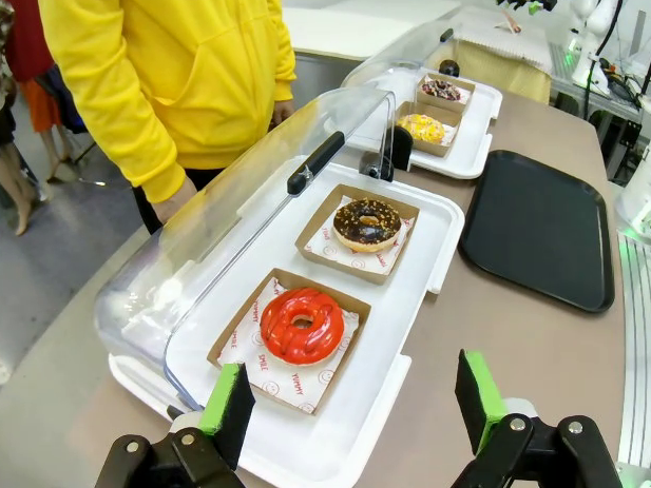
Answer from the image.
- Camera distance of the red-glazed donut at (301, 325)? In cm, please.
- Around 41.8 cm
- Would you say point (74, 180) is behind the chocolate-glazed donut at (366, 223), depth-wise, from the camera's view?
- Yep
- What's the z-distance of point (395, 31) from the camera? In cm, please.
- Around 131.9 cm
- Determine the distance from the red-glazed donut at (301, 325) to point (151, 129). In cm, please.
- Around 38.7 cm
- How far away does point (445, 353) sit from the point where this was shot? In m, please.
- Around 0.421 m
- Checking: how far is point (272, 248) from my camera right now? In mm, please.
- Around 529 mm
